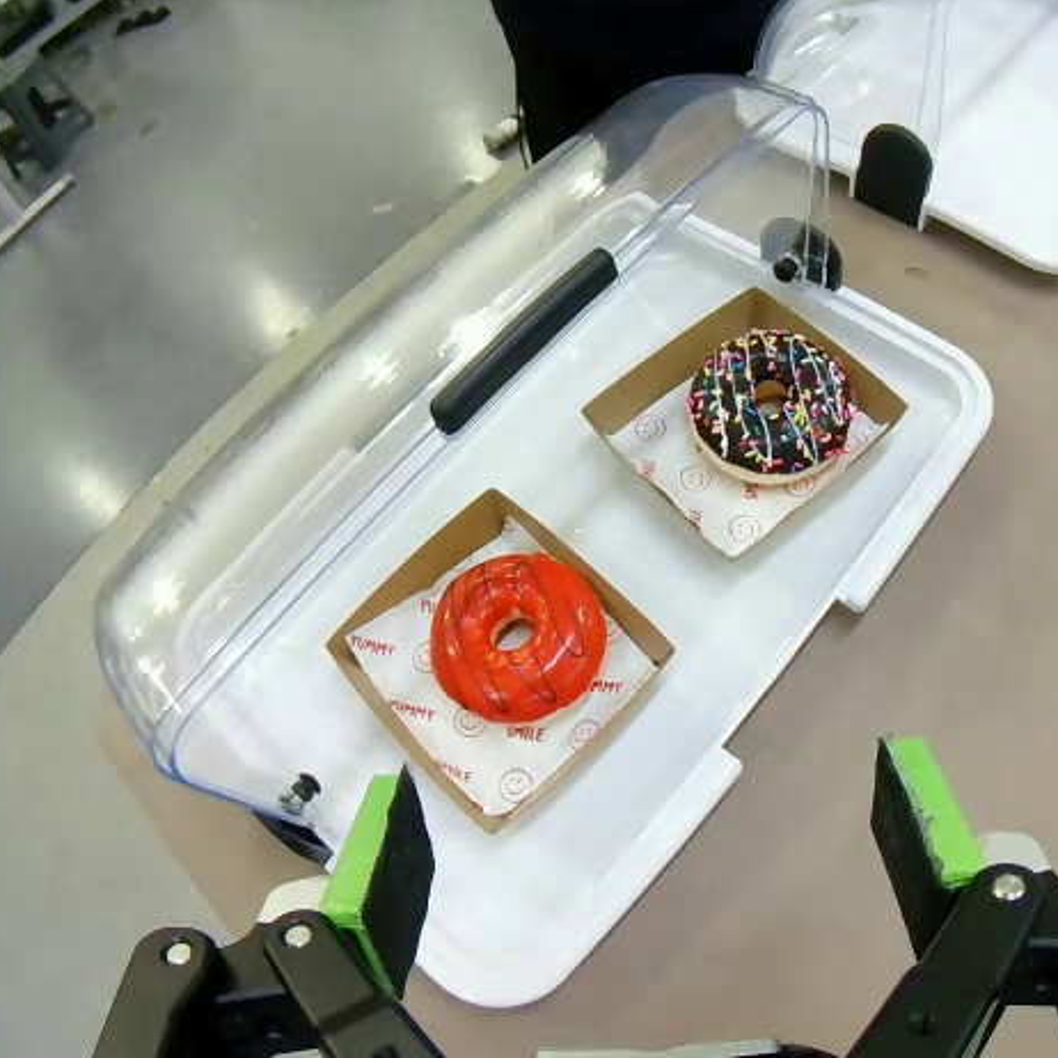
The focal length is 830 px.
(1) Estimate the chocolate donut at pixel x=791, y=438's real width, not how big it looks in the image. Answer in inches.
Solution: About 3.6in.
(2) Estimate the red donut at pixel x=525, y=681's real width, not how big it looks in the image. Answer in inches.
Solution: About 3.5in.
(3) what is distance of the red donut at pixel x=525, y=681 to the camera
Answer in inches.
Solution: 15.7in.
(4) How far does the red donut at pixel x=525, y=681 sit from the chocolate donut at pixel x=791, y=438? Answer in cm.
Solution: Roughly 19.2cm.
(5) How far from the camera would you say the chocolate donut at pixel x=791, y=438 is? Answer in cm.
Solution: I'd estimate 44.6cm.
